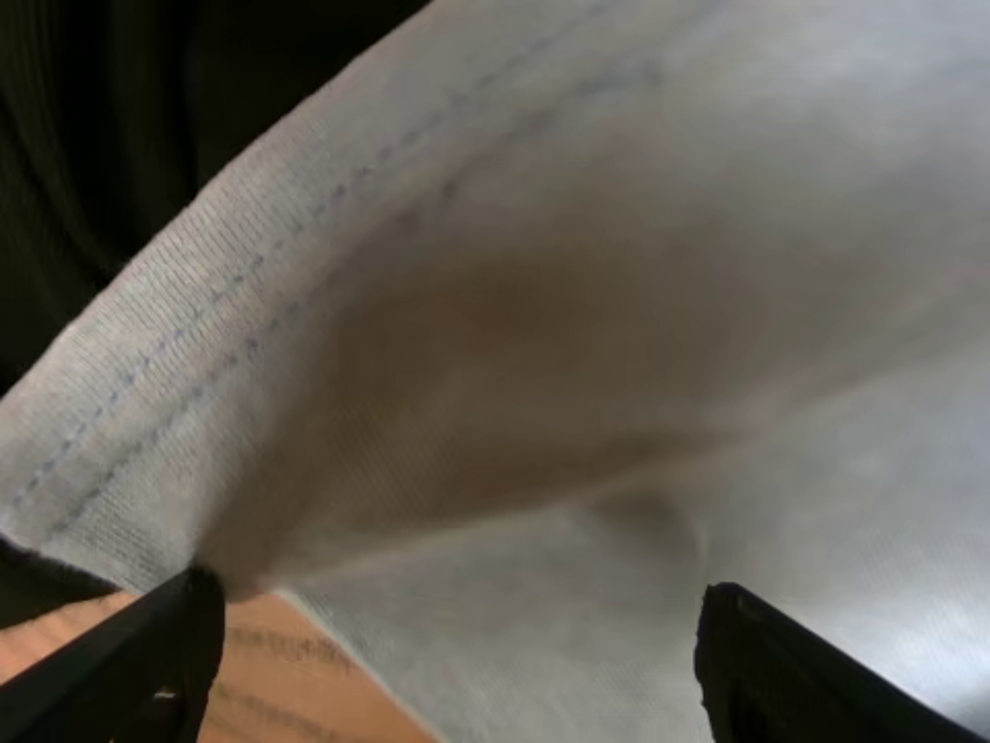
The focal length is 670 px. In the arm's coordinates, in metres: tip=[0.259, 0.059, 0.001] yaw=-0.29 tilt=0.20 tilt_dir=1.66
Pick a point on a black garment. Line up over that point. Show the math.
Black garment: pixel (23, 124)
Spot straight below the gripper: (462, 580)
Offset right in the image ≈ -0.052 m
Offset up in the image ≈ 0.065 m
Image right, in the arm's axes = (cos(yaw), sin(yaw)) = (cos(-0.29), sin(-0.29)) = (0.958, -0.286)
Image up, in the arm's axes = (-sin(yaw), cos(yaw)) = (0.286, 0.958)
Move = offset right × image right + offset up × image up = -0.052 × (0.958, -0.286) + 0.065 × (0.286, 0.958) = (-0.031, 0.077) m
Target = tip + move = (0.259, 0.059) + (-0.031, 0.077) = (0.228, 0.136) m
Distance to move = √((-0.031)² + 0.077²) = 0.083 m
Lined up before the move (within 0.02 m)? 0.083 ≥ 0.02, so no
